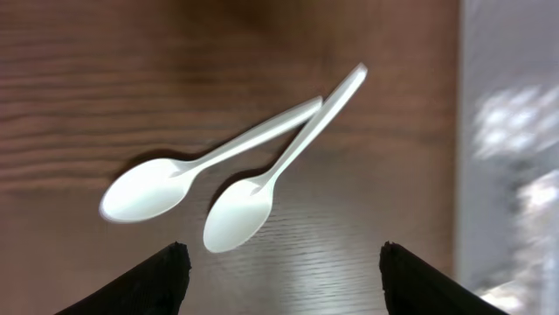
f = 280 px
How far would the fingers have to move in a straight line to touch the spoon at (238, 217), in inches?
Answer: about 4.4 inches
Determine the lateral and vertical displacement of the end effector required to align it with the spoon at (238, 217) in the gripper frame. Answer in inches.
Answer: left 1.2 inches / down 2.2 inches
